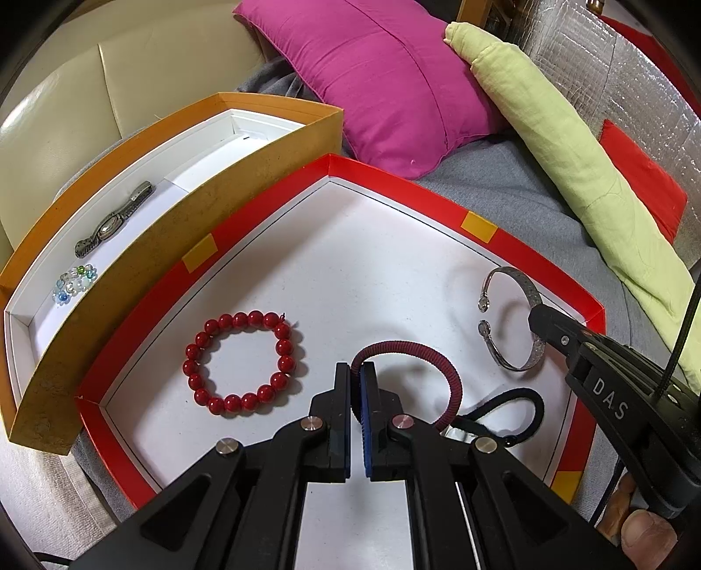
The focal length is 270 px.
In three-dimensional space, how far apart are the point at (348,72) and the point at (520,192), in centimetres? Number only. 25.1
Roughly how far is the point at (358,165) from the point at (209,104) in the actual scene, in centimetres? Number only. 22.7
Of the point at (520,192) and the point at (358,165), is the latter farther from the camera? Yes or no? No
